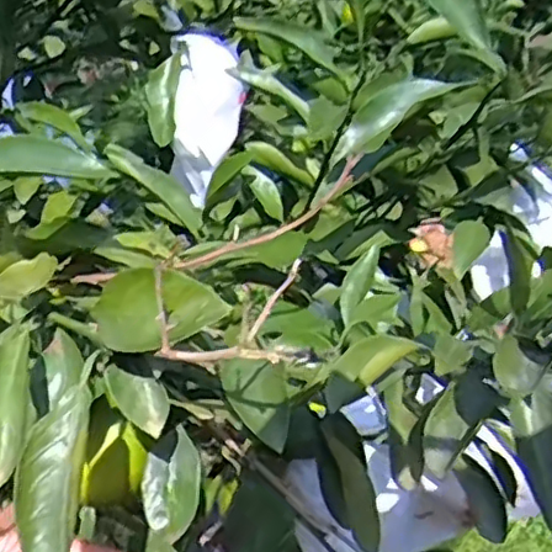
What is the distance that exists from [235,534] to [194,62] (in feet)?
1.295

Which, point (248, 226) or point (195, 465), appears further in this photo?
point (248, 226)

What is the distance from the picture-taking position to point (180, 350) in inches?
10.78

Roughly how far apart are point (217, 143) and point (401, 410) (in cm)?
36.0

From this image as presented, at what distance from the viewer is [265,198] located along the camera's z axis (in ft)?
1.758

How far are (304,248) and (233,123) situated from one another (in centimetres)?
20.7

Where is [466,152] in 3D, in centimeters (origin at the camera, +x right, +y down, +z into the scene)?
(13.8, -9.0, 54.8)

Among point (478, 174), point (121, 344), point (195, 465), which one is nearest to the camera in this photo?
point (121, 344)

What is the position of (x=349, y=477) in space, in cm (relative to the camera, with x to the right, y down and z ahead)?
(3.2, 8.7, 33.1)

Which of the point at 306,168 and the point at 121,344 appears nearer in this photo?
the point at 121,344

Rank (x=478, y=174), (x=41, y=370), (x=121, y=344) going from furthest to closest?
(x=478, y=174) → (x=41, y=370) → (x=121, y=344)

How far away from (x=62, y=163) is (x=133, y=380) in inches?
3.64

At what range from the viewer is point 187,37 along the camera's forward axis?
625 mm

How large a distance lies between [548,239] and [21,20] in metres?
0.461

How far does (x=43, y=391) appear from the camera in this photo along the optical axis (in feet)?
1.059

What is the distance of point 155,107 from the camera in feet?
2.068

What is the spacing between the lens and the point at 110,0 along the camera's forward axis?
2.070 feet

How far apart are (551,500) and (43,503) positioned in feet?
0.568

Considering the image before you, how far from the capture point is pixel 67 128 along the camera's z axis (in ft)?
1.755

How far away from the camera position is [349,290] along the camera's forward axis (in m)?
0.465

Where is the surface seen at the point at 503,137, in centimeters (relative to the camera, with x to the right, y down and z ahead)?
(16.9, -10.3, 56.2)

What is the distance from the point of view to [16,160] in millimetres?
280

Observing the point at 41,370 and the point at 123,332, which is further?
the point at 41,370
